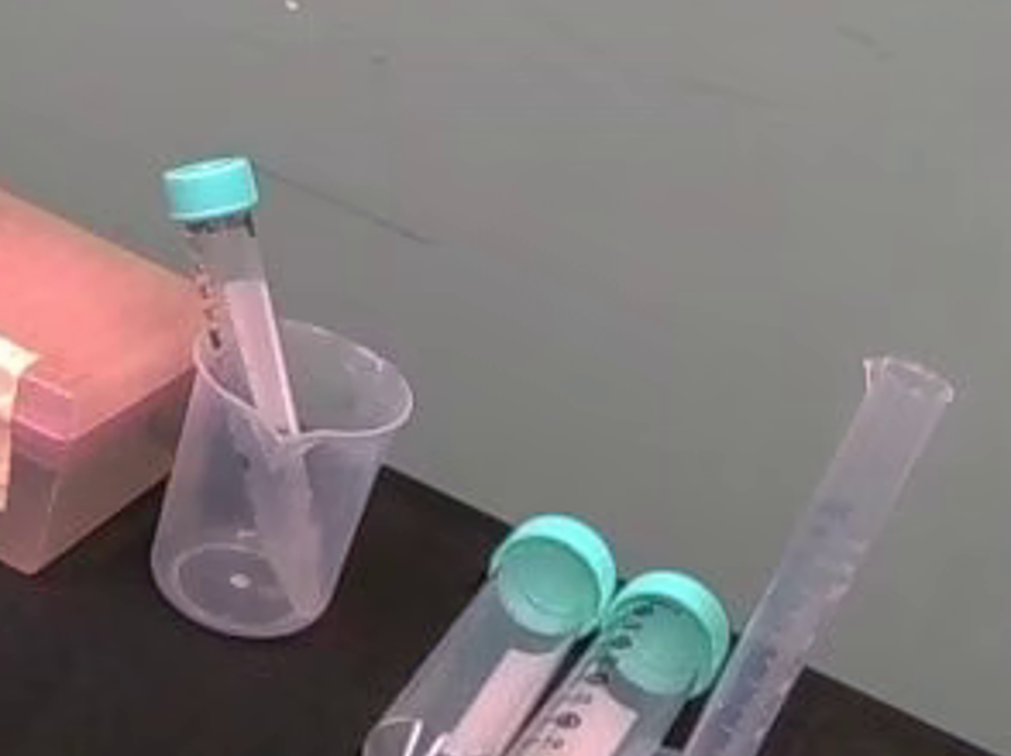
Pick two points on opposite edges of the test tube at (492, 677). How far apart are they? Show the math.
Actual span ≈ 3.0 cm
Endpoints: (441, 642), (534, 706)
Apparent span = sqrt((534 - 441)^2 + (706 - 642)^2) = 113 px
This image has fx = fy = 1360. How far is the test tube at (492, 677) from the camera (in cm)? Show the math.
Distance from the camera = focal length * actual span / apparent span = 1360 * 3.0 / 113 = 36.1 cm
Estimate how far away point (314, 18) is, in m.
0.703
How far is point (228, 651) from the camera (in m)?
0.346
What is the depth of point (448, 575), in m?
0.404
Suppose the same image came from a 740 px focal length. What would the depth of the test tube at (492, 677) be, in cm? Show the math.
Distance from the camera = focal length * actual span / apparent span = 740 * 3.0 / 113 = 19.6 cm
